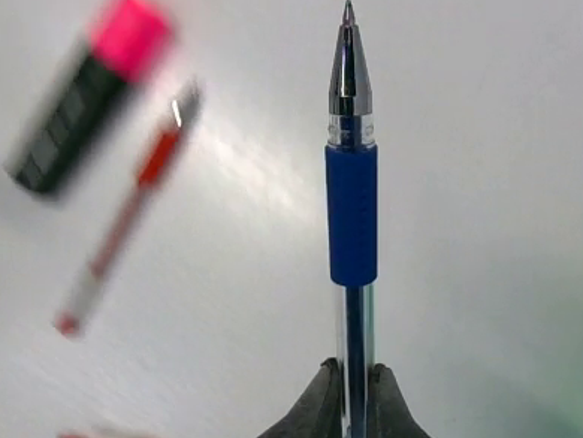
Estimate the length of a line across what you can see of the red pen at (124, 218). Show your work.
True size ≈ 14.6 cm
Edges: (63, 334), (195, 87)
Size in the image = √((195 - 63)² + (334 - 87)²) = 280 px
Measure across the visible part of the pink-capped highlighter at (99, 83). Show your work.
True size ≈ 11.1 cm
Edges: (33, 192), (150, 1)
Size in the image = √((150 - 33)² + (192 - 1)²) = 224 px
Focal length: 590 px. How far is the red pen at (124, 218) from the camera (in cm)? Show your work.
Distance = focal length · true size / size in the image = 590 · 14.6 / 280 = 30.8 cm
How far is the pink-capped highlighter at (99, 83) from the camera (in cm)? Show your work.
Distance = focal length · true size / size in the image = 590 · 11.1 / 224 = 29.2 cm
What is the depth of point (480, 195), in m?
0.30
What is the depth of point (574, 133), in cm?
29.5
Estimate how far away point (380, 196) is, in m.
0.30
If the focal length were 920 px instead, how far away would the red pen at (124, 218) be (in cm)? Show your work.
Distance = focal length · true size / size in the image = 920 · 14.6 / 280 = 48.0 cm
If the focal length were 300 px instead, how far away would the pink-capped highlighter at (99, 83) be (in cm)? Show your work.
Distance = focal length · true size / size in the image = 300 · 11.1 / 224 = 14.9 cm
